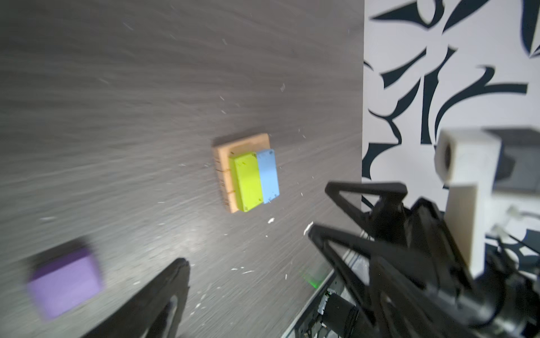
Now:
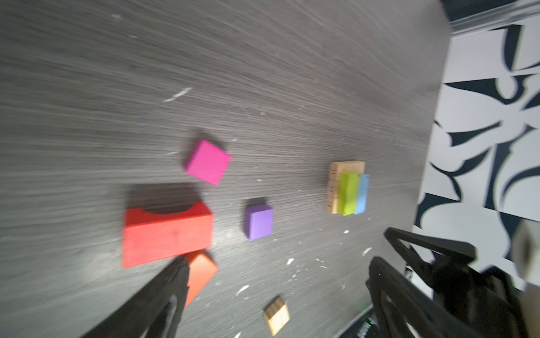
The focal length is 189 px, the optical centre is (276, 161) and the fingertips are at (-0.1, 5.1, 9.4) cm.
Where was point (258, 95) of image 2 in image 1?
out of view
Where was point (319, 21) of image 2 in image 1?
out of view
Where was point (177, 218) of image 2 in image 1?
out of view
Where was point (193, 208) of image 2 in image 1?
out of view
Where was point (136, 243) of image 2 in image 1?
out of view
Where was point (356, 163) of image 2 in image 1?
[254, 138]
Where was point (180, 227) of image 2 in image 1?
out of view
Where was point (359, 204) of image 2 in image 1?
[265, 190]
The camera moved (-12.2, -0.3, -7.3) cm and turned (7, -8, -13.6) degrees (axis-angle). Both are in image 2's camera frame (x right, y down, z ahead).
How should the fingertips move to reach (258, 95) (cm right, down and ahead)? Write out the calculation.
Same point in image 1: out of view, so can't triangulate
Estimated depth ≈ 20.0 cm
Right of the camera ≈ -1.9 cm
Down from the camera ≈ -6.6 cm
Offset = (right, down, depth) − fingertips = (-1.9, -6.6, 20.0) − (-0.1, 5.1, 9.4) = (-1.8, -11.7, 10.6) cm
Would the fingertips close on that exact spot? no
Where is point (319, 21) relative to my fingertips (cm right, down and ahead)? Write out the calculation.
Same point in image 1: out of view, so can't triangulate
Estimated depth ≈ 23.5 cm
Right of the camera ≈ 5.3 cm
Down from the camera ≈ -16.2 cm
Offset = (right, down, depth) − fingertips = (5.3, -16.2, 23.5) − (-0.1, 5.1, 9.4) = (5.4, -21.3, 14.1) cm
Would the fingertips close on that exact spot? no
